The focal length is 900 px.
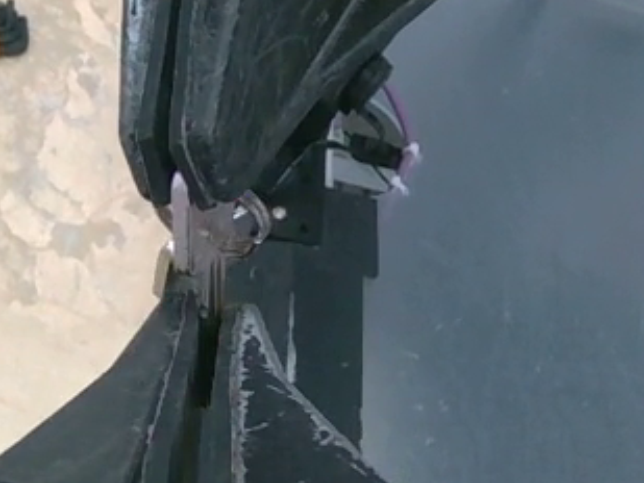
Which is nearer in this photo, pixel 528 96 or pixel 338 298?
pixel 338 298

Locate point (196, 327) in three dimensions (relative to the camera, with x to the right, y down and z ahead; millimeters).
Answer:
(-18, 12, 128)

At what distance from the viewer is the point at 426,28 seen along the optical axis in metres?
0.777

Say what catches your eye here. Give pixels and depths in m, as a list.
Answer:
- key (207, 234): 0.126 m

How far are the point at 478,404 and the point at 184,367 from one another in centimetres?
52.3

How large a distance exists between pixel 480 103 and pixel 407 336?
241 millimetres

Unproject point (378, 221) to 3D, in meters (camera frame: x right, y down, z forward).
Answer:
(0.039, -0.015, 0.653)

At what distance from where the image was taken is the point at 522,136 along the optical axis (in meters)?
0.756

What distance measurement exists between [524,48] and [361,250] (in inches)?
11.79

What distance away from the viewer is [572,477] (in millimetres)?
614

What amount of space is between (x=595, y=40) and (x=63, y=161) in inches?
20.91

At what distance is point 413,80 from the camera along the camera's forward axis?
0.739m

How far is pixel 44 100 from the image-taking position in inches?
23.66

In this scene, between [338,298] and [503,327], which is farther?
[503,327]

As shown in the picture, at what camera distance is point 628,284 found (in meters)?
0.721

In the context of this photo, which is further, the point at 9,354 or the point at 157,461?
the point at 9,354

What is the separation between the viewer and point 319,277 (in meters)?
0.610

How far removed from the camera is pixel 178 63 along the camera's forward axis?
11.1 cm
